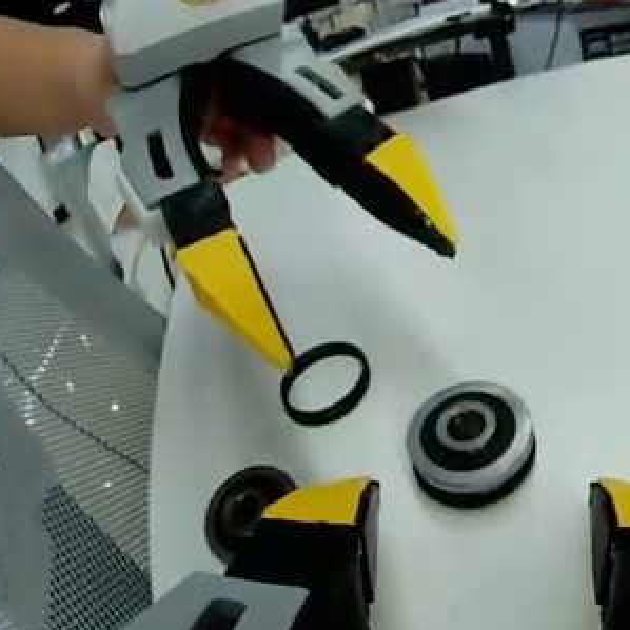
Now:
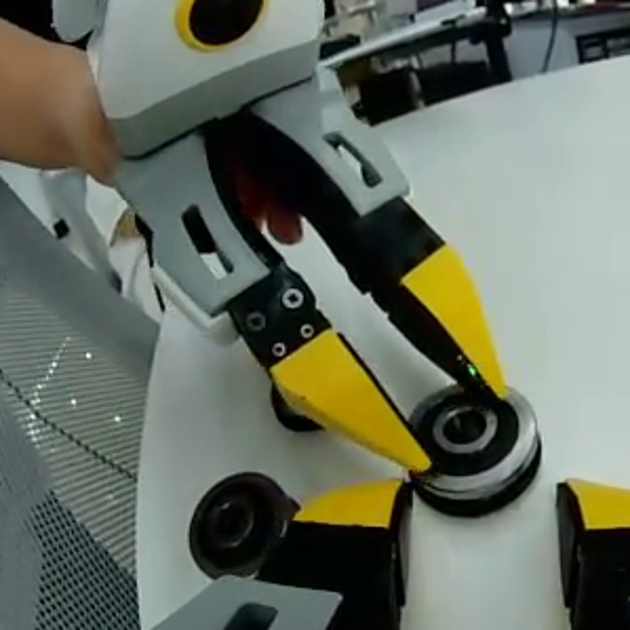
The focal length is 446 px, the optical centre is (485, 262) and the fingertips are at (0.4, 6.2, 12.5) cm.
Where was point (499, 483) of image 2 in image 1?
[497, 478]
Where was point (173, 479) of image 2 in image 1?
[186, 470]
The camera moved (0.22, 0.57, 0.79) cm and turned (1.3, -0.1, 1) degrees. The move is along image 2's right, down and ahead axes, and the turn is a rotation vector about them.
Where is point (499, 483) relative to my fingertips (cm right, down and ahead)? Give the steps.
Match in image 1: (497, 478)
Lens distortion: too large to triangulate
Estimated depth ≈ 11.5 cm
Right of the camera ≈ 0.4 cm
Down from the camera ≈ 6.2 cm
From the fingertips = (right, down, depth) - fingertips = (0.4, 6.2, 11.5) - (0.4, 6.2, 12.5) = (0.0, 0.0, -1.0) cm
If I closed now, would that point be between the fingertips? yes
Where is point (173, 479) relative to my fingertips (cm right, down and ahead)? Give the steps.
Match in image 1: (186, 470)
Lens distortion: too large to triangulate
Estimated depth ≈ 14.1 cm
Right of the camera ≈ -13.5 cm
Down from the camera ≈ 9.4 cm
From the fingertips = (right, down, depth) - fingertips = (-13.5, 9.4, 14.1) - (0.4, 6.2, 12.5) = (-13.9, 3.2, 1.6) cm
If I closed now, would that point be between the fingertips? no
